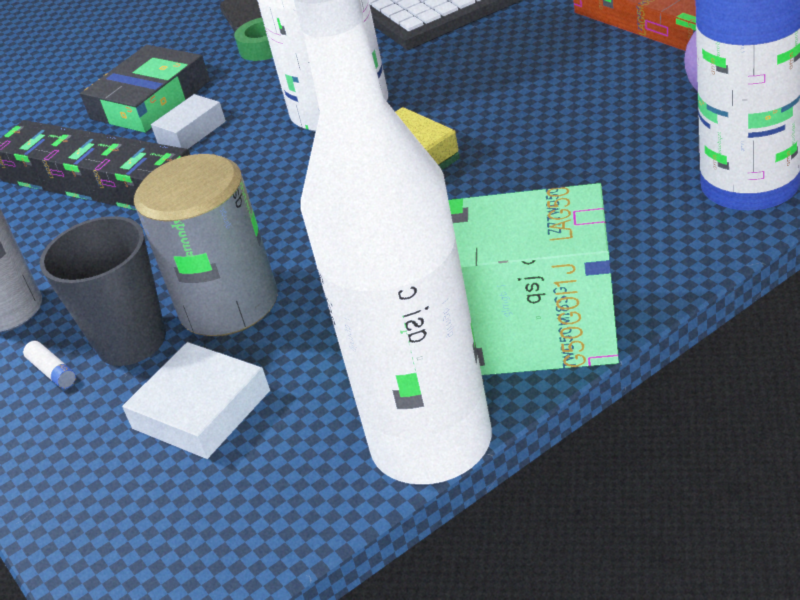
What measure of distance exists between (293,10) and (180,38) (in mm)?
306

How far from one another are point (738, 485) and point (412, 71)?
2.327 feet

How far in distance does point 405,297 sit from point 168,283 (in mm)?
267

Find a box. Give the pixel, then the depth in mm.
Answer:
(80, 162), 1013 mm

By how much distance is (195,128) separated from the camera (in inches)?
42.06

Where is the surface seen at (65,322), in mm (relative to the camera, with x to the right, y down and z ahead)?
(-248, 17, 908)

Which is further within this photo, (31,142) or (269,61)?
(269,61)

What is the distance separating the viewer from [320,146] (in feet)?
1.98

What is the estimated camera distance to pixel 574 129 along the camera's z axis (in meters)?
0.98

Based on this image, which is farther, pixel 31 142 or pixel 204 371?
pixel 31 142

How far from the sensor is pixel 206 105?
108.0 cm

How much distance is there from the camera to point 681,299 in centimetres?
80.6

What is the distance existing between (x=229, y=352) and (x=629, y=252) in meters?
0.29

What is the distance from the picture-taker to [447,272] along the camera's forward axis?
643mm

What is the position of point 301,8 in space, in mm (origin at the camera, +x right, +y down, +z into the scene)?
(-45, -133, 557)

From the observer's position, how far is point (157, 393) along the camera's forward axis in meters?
0.79

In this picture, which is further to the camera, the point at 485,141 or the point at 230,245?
the point at 485,141

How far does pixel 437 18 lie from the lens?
114.1cm
